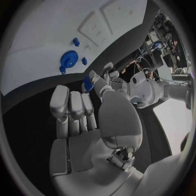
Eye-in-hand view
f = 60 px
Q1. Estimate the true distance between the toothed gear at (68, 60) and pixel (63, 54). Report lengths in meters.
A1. The distance is about 0.022 m.

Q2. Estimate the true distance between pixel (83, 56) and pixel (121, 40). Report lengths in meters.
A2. The distance is about 0.204 m.

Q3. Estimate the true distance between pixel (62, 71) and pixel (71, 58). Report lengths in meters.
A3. The distance is about 0.052 m.

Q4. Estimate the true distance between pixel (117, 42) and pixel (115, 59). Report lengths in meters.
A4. The distance is about 0.232 m.

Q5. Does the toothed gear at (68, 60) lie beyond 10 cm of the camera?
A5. yes

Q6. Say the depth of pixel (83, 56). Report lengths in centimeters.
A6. It's about 18.9 cm away.

